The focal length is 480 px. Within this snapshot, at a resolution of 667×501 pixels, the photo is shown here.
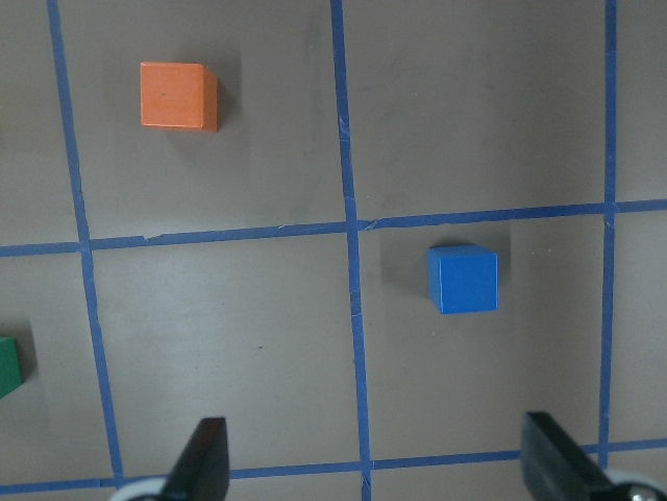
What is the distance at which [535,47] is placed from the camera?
420 mm

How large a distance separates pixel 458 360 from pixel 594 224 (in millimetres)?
179

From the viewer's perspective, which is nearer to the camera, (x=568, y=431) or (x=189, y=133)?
(x=189, y=133)

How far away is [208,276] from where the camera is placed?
44.8 cm

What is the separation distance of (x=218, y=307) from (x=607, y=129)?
1.280 feet

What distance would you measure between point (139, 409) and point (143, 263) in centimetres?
14.5

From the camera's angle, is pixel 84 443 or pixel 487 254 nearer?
pixel 487 254

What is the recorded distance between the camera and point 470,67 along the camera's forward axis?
422mm

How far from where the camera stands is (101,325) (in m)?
0.45

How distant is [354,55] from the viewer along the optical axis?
420 millimetres

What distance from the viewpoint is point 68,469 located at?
476 millimetres

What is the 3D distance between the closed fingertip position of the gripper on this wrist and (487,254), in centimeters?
27.2

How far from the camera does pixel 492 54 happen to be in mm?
421

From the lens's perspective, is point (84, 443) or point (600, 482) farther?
point (84, 443)

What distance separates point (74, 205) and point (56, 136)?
0.06 meters

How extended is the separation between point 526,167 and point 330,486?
0.36 m

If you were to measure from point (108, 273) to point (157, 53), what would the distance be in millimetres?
203

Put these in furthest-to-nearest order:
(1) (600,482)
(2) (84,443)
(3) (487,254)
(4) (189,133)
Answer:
(2) (84,443)
(4) (189,133)
(3) (487,254)
(1) (600,482)

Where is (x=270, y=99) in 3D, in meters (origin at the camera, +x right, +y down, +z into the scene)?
(-0.061, -0.130, 0.425)

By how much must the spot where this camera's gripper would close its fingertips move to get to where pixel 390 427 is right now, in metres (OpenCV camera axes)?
(0.039, 0.117, 0.314)

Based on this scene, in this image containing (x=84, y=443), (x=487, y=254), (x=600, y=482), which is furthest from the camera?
(x=84, y=443)

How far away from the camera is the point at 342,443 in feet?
1.56

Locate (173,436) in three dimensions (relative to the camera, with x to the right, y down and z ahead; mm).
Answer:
(-163, 186, 472)

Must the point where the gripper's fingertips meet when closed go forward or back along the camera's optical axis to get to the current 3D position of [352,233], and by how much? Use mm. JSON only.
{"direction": "forward", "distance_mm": 284}

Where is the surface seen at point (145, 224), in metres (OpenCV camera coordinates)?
(-0.178, -0.020, 0.440)

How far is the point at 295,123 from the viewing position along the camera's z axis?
428 mm

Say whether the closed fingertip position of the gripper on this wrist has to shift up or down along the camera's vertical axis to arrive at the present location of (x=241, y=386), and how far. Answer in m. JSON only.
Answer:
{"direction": "down", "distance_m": 0.075}
